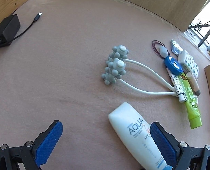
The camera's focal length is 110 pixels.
(1) How much distance separates the camera from the grey massager @ [114, 64]? I need it in cm.
Solution: 12.5 centimeters.
(2) What's farther from the viewpoint: the spot at [22, 90] or the spot at [169, 52]?
Solution: The spot at [169, 52].
(3) What distance separates the spot at [167, 11] from the camera? I need it in cm.
Solution: 29.5 centimeters.
